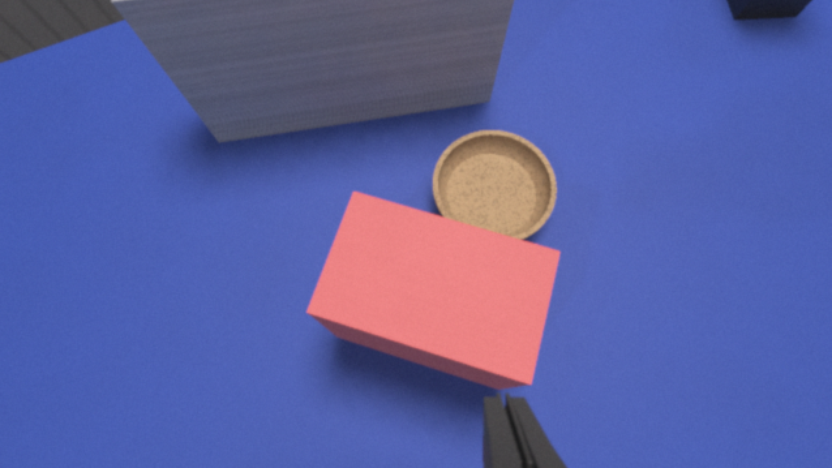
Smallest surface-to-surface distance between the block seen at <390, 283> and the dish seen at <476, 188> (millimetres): 15 millimeters
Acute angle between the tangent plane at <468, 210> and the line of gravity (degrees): 90 deg
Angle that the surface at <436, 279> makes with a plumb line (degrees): 90 deg
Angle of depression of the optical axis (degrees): 72 deg
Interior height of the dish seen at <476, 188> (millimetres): 13 millimeters
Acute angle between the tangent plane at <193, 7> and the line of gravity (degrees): 0 deg
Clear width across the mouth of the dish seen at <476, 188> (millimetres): 60 millimeters
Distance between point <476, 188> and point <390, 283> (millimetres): 109 millimeters
